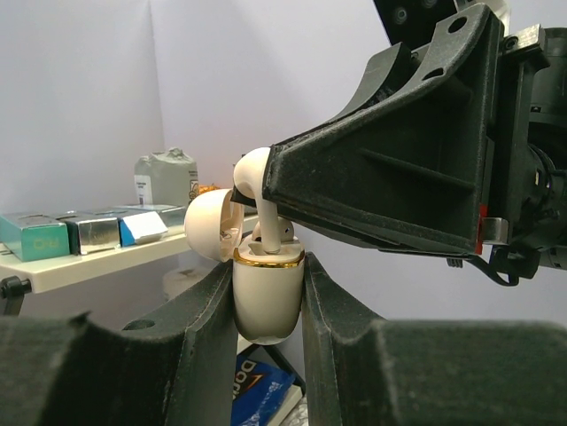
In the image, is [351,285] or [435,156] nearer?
[435,156]

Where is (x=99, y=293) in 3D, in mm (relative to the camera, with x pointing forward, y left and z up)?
(671, 363, -148)

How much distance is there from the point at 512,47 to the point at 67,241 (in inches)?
18.40

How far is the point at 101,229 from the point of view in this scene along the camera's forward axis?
1.400ft

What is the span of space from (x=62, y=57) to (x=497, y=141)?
73.5 cm

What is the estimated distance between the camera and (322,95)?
2.348ft

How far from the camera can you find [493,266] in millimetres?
222

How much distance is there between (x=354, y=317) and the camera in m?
0.078

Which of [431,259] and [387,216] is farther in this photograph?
[431,259]

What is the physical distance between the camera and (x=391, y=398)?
0.029m

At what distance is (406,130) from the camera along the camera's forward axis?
122mm

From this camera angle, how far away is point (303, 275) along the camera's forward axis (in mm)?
113

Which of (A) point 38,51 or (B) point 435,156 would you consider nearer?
(B) point 435,156

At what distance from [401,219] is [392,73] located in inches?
3.22

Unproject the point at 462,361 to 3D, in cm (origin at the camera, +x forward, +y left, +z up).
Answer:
(3.1, -1.6, -1.3)

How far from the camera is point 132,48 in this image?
75.7 cm

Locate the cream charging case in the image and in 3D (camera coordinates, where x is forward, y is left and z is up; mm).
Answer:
(267,303), at (91, 5, -23)

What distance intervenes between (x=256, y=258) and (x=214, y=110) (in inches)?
30.23
